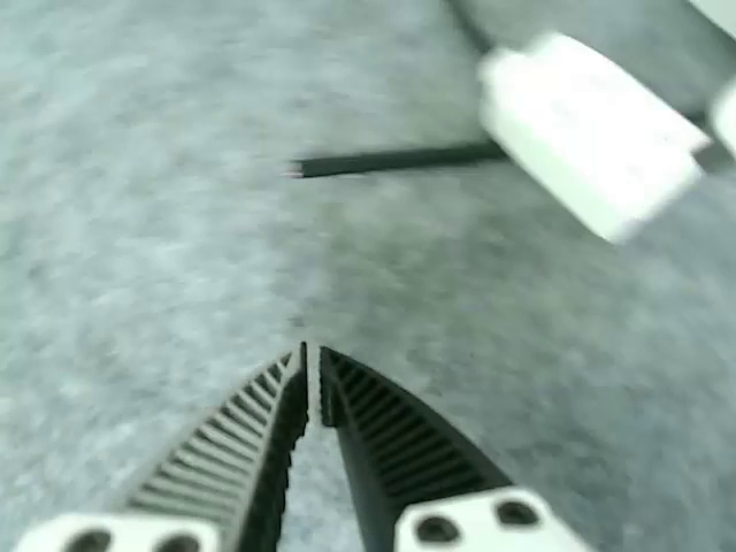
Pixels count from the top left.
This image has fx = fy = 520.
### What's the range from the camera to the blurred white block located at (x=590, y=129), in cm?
Estimated at 13.0 cm.

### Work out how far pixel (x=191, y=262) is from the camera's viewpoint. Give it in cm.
Looks like 16.0 cm.

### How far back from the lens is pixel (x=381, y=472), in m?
About 0.087 m from the camera.

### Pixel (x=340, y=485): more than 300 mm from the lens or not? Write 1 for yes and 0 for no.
0

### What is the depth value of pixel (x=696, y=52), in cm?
The camera is 14.9 cm from pixel (x=696, y=52).

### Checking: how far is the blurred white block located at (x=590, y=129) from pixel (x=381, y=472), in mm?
Around 97 mm.

